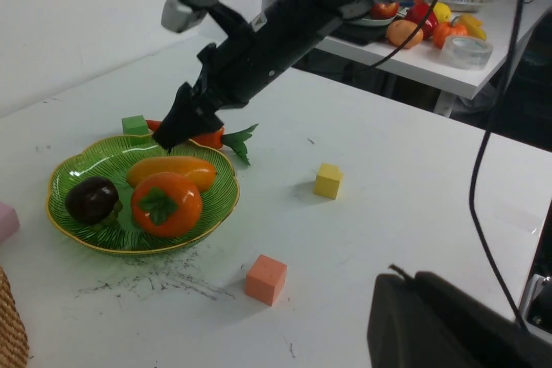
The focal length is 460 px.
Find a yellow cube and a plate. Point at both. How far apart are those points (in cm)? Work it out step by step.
Yellow cube: at (330, 175), depth: about 65.7 cm
Plate: at (108, 159), depth: about 68.2 cm
Gap across the image: about 32.4 cm
Depth gap = 68.2 - 65.7 = 2.5 cm
Straight-line distance = sqrt(gap across the image^2 + depth gap^2) = sqrt(32.4^2 + 2.5^2) = 32.5 cm
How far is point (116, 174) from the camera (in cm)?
67.6
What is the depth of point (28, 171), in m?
0.690
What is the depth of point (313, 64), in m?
1.287
